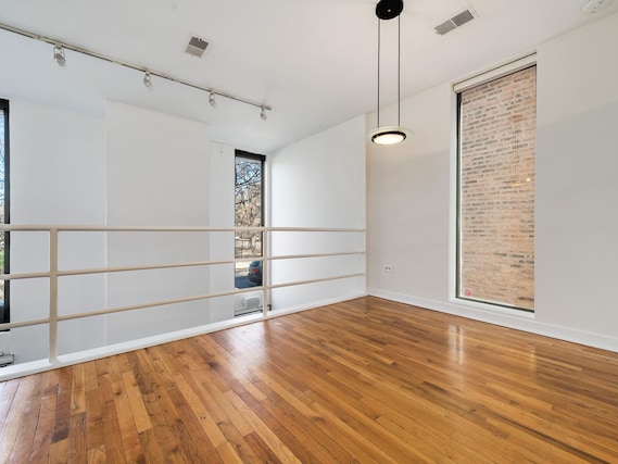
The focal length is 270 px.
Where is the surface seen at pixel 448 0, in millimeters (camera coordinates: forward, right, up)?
(1893, 978, 1626)

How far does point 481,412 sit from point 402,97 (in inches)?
129

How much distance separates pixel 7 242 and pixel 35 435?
3.13 m

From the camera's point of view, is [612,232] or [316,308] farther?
[316,308]

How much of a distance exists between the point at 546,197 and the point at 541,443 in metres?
1.98

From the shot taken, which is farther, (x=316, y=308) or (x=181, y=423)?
(x=316, y=308)

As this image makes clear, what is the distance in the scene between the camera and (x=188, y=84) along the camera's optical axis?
2944 mm

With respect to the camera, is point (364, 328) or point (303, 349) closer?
point (303, 349)

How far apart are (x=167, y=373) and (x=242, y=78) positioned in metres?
2.78

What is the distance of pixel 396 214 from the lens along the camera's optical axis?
3456 mm

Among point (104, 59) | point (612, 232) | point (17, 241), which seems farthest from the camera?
point (17, 241)

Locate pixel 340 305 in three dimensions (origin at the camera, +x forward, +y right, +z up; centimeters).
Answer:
(321, 38, -88)

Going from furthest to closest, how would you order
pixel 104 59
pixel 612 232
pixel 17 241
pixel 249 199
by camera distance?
pixel 249 199 → pixel 17 241 → pixel 104 59 → pixel 612 232

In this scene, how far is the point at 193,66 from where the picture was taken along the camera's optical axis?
8.74 ft

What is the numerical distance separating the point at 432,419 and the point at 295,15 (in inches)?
107

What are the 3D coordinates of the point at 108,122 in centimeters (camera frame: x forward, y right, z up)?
(325, -240, 131)

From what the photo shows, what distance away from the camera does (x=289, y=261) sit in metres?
5.16

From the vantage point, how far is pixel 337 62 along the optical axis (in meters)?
2.61

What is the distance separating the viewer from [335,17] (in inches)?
80.8

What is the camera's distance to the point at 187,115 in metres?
3.73

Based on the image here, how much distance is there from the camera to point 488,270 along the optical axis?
2.78 m

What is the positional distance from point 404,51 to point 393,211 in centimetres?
173

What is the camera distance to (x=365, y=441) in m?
1.14
